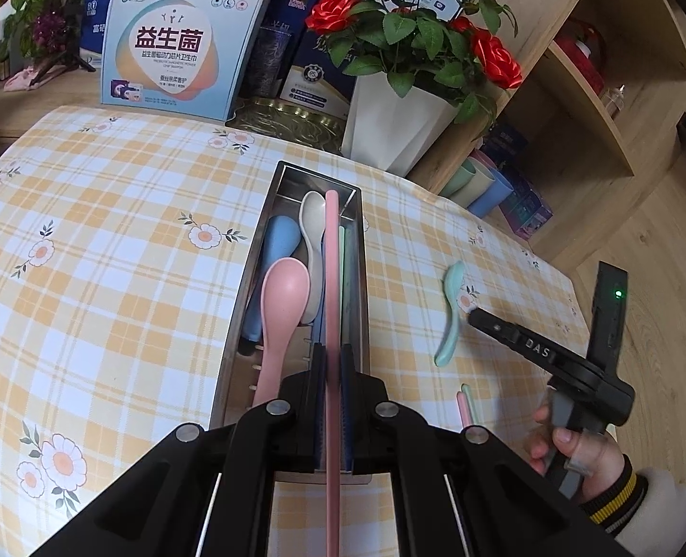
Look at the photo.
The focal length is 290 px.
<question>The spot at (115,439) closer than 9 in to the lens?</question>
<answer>Yes</answer>
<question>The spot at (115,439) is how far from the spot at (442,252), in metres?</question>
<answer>0.422 m</answer>
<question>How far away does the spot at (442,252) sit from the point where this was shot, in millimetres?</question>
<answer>400 mm</answer>
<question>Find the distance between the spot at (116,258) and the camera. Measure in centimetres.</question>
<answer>19.3 cm</answer>
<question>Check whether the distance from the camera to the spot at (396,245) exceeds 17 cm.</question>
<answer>Yes</answer>
